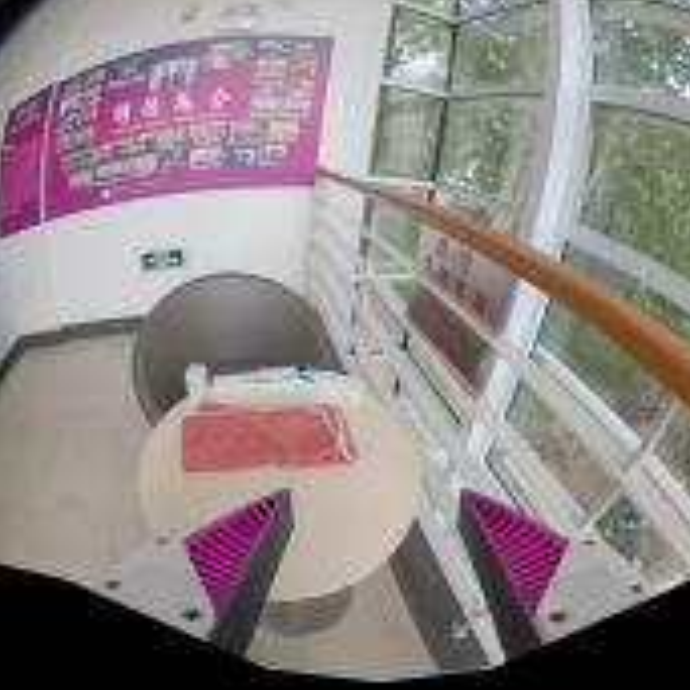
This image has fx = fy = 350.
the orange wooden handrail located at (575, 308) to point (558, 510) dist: 0.3 m
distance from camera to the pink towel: 0.7 m
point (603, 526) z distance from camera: 1.1 m
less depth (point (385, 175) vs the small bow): Can't see any small bow
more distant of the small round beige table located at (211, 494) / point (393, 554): Point (393, 554)
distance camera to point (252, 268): 2.6 m
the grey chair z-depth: 1.4 m
